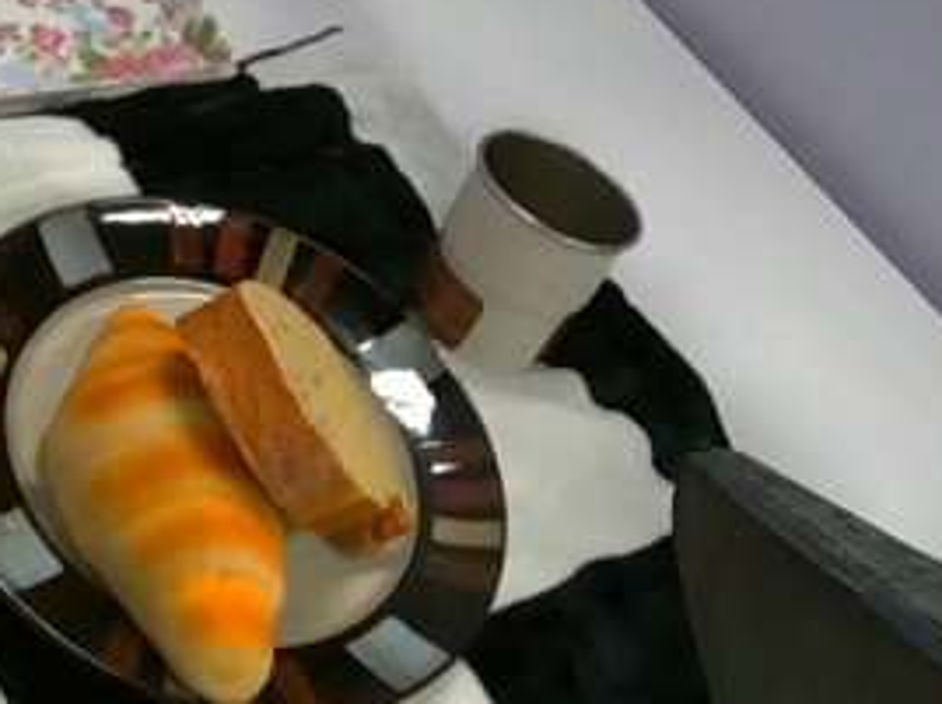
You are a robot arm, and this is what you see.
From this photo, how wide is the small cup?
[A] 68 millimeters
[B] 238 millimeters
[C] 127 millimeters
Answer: A
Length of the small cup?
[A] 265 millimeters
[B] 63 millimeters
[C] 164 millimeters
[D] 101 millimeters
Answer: D
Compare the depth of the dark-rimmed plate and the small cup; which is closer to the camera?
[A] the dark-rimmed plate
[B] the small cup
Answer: A
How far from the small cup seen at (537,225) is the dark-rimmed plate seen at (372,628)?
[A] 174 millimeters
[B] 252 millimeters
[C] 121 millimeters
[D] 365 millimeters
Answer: A
